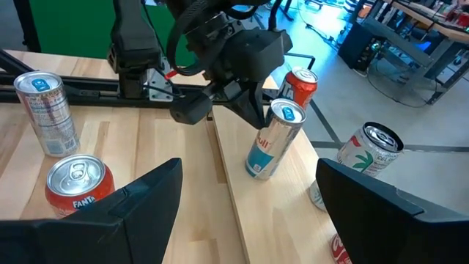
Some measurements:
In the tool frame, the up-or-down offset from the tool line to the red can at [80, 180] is 8.3cm down.
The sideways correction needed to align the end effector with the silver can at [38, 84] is 27.4cm to the left.
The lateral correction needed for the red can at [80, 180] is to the left.
